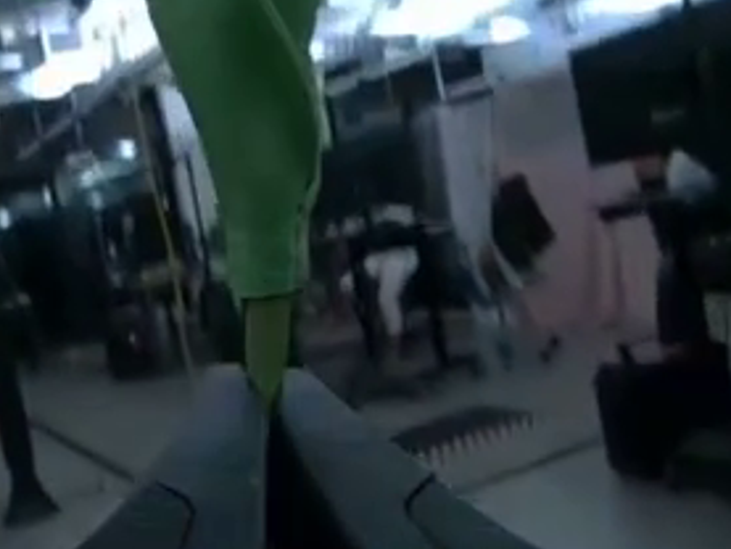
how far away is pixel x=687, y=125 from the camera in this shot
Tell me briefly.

It's about 2.65 m away.

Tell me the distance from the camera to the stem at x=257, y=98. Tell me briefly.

Roughly 0.10 m from the viewpoint.

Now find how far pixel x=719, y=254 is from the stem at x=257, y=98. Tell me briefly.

Around 2.92 m.

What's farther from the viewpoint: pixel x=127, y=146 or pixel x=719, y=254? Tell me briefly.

Pixel x=127, y=146 lies farther out.

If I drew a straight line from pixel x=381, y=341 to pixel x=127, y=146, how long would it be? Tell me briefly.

About 1.85 m.

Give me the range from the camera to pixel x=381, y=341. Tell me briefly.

Roughly 4.86 m from the viewpoint.

